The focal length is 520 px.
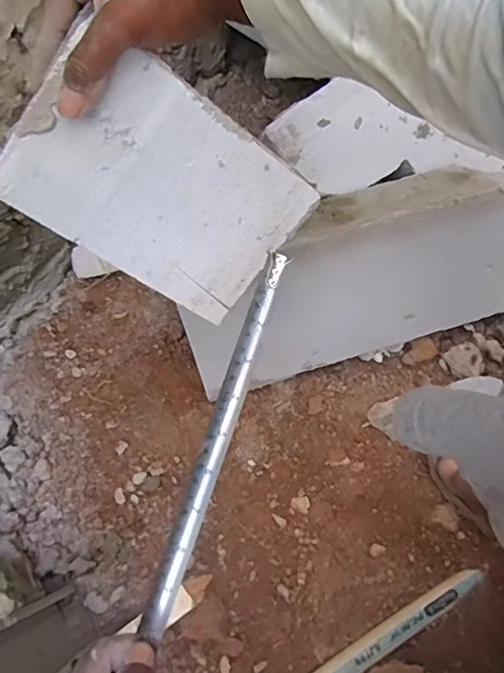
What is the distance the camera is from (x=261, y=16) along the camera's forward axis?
0.317 m

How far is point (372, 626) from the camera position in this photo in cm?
59.5

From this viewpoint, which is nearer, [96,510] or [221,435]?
[221,435]

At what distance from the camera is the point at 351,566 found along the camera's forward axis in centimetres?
63.0

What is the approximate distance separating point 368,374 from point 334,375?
47 millimetres

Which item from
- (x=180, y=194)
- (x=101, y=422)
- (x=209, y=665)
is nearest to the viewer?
(x=180, y=194)

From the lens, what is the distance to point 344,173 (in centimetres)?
63.0

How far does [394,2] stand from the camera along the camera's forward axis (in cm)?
28.6

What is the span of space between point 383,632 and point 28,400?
0.500 meters

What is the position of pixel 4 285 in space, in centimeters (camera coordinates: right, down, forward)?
(-31.6, -6.5, 66.0)

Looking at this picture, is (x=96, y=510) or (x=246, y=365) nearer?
(x=246, y=365)

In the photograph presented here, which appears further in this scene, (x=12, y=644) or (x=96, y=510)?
(x=96, y=510)

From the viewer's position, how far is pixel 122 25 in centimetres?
29.1

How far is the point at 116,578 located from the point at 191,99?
21.77 inches

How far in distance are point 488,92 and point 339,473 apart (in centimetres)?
48.0

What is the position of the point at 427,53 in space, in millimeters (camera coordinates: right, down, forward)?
(102, -163, 293)

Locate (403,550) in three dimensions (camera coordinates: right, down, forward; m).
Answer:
(0.178, 0.251, 0.628)

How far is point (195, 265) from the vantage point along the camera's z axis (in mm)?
396

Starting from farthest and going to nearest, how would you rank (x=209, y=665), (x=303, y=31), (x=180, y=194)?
(x=209, y=665)
(x=180, y=194)
(x=303, y=31)

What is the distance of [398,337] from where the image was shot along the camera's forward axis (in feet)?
2.206

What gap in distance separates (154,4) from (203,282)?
18.8 centimetres

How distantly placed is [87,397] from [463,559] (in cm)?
50.0

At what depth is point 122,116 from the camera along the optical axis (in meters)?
0.336
